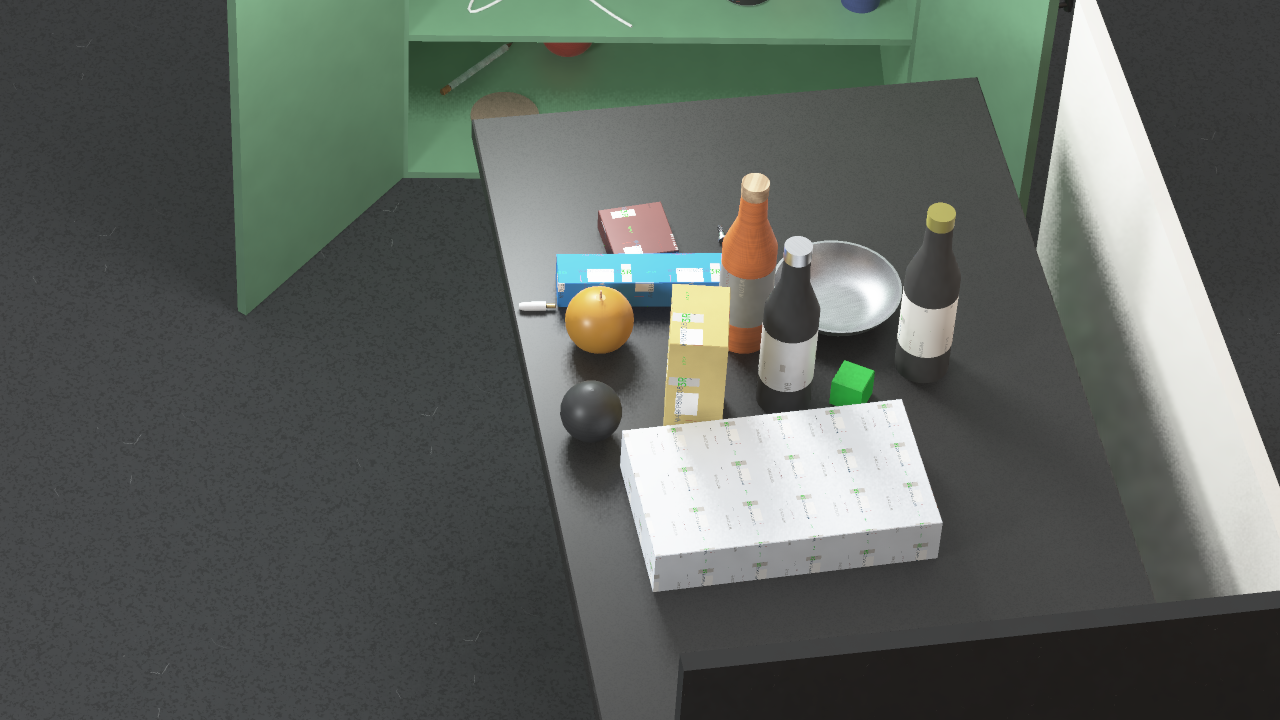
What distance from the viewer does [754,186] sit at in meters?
4.395

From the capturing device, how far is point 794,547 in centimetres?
428.9

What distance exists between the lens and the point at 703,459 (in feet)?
14.283

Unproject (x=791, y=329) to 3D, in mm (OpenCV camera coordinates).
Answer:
(161, -32, 4382)

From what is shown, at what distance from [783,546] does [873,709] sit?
0.668 meters

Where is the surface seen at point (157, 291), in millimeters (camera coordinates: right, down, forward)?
(-638, -91, 5457)

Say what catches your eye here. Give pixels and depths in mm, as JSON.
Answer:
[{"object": "box", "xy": [697, 354], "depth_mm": 4327}, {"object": "bowl", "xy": [851, 287], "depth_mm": 4619}]

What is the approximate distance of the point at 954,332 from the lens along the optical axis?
458.2cm

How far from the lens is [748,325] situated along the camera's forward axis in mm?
4513

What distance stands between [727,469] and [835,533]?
0.460ft

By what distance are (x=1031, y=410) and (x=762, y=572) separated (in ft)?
1.295

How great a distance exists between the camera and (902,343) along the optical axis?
4.501 meters

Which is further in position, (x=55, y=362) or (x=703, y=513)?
(x=55, y=362)

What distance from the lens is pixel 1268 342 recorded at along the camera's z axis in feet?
17.993

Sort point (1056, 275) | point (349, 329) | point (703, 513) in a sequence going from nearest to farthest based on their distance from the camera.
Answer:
point (703, 513) → point (1056, 275) → point (349, 329)

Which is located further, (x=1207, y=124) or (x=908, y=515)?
(x=1207, y=124)

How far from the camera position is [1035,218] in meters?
5.630

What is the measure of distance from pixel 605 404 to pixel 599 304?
0.466 feet
